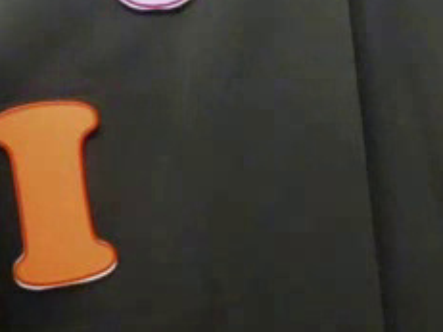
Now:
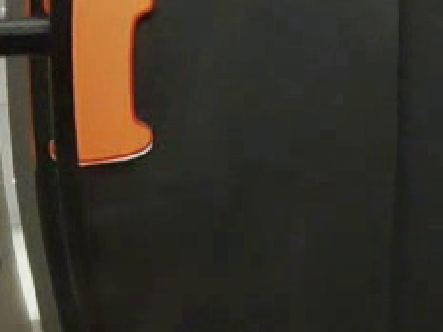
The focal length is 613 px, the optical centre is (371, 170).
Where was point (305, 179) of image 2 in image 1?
[287, 279]
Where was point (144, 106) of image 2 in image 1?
[103, 225]
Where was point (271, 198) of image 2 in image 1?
[253, 302]
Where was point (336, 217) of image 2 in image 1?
[327, 314]
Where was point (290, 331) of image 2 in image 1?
out of view
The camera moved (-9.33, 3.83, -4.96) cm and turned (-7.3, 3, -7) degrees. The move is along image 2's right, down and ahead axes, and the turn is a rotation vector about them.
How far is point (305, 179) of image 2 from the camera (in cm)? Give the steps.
In image 1: (287, 279)
Lens distortion: too large to triangulate
Depth ≈ 103.7 cm
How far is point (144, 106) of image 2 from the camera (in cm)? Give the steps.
In image 1: (103, 225)
Lens distortion: too large to triangulate
Depth ≈ 84.2 cm
